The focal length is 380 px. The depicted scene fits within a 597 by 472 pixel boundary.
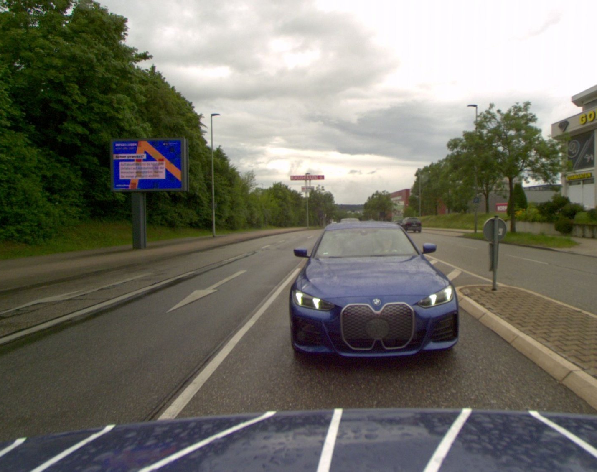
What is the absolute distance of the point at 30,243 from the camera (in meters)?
19.9

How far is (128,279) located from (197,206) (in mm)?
28854

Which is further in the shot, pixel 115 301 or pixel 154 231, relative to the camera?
pixel 154 231

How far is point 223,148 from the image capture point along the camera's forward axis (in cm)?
4578

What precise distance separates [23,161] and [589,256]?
82.6 ft

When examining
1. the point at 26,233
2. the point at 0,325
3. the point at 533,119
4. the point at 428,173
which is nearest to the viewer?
the point at 0,325

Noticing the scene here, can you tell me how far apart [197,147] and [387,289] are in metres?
33.7

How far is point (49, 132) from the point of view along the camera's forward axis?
22494 millimetres

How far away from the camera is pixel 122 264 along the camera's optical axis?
15.1 meters

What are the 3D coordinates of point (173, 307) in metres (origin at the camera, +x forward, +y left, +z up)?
(7.93, 2.40, -1.40)

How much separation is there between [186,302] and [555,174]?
23.3 metres

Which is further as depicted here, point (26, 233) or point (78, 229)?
point (78, 229)

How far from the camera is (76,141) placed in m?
25.1

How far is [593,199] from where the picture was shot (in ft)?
103

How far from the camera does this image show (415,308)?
3.64 m

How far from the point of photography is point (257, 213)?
59500 mm

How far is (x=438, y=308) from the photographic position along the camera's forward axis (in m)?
3.77

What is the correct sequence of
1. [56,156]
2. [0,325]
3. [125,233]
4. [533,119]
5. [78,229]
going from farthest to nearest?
[125,233], [78,229], [56,156], [533,119], [0,325]

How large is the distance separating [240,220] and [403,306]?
48148mm

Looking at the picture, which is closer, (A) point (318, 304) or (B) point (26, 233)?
(A) point (318, 304)

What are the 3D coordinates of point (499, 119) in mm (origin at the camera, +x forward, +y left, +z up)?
(24389, -13896, 7989)

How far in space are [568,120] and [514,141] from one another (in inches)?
764

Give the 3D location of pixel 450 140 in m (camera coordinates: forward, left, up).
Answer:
(24.57, -10.44, 6.46)
